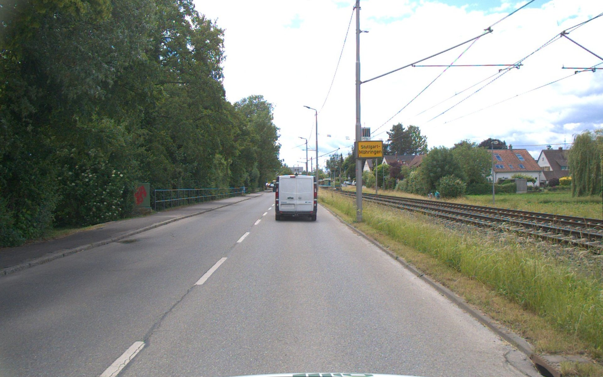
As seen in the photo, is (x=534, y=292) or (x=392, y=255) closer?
(x=534, y=292)

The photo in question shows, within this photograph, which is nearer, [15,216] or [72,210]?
[15,216]

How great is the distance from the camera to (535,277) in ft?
20.4

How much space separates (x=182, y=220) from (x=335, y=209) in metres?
10.2

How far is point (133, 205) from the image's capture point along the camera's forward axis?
1043 inches

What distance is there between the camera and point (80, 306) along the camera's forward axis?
6.65 metres

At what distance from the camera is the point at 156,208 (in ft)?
92.7

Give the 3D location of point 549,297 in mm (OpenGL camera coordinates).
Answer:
(2786, -1220, -5811)

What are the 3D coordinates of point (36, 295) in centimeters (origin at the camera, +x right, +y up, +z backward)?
(-392, -152, -738)

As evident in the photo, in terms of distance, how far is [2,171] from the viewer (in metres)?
13.8

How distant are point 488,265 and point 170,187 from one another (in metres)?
28.4

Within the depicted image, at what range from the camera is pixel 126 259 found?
10969 millimetres

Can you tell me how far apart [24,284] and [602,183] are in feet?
275

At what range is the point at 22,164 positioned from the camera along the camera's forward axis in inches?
587

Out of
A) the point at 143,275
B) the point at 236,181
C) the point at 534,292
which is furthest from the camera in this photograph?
the point at 236,181

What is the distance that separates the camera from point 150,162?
29.7 m

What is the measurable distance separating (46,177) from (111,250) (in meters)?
4.73

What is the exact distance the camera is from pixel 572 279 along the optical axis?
579 cm

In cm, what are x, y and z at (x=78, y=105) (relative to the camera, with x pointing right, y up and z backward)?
(-662, 222, -1471)

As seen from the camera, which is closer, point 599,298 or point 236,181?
point 599,298

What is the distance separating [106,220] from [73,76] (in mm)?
14606

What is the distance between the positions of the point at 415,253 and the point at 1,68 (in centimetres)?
880

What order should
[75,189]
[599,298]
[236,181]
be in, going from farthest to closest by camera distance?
[236,181] → [75,189] → [599,298]
